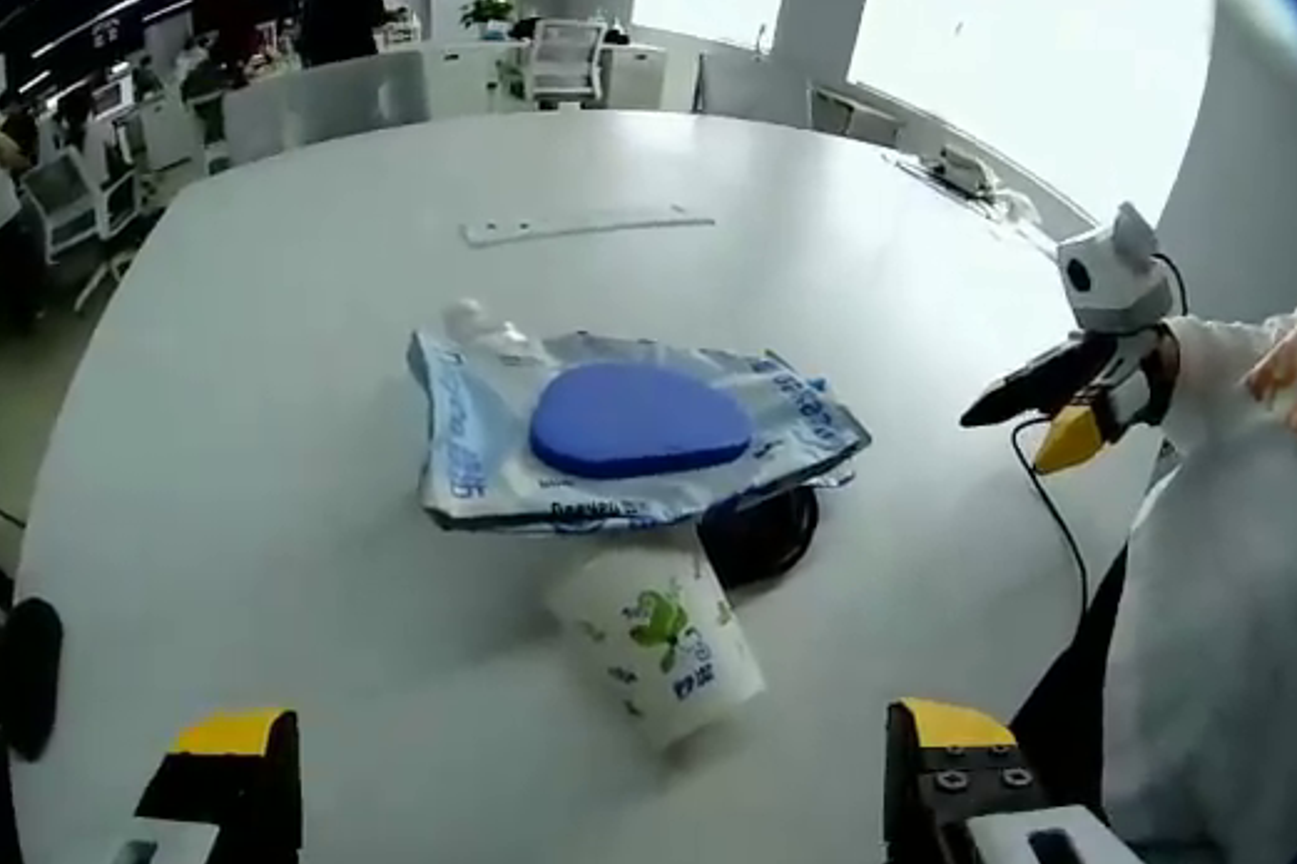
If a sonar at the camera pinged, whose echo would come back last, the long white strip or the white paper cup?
the long white strip

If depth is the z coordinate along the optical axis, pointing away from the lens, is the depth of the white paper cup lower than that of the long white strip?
yes

